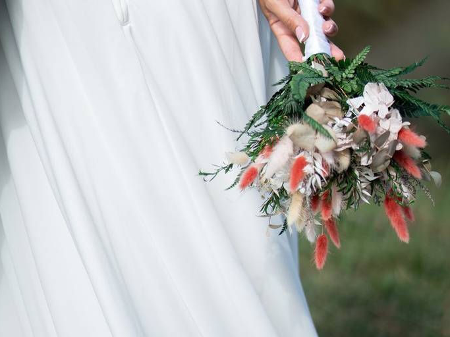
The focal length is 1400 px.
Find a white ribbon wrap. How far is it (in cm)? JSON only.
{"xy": [311, 16], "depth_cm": 182.5}
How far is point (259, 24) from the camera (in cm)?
188.6
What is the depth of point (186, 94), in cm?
177.7
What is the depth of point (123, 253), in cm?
175.1
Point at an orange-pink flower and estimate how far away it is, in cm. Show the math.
Location: (396, 218)
Opposite edges: (387, 195), (406, 243)
Span in pixels = sqrt((406 - 387)^2 + (243 - 195)^2) = 52 px
Real span ≈ 6.2 cm
Distance = focal length * real span / span in pixels = 1400 * 6.2 / 52 = 166.9 cm
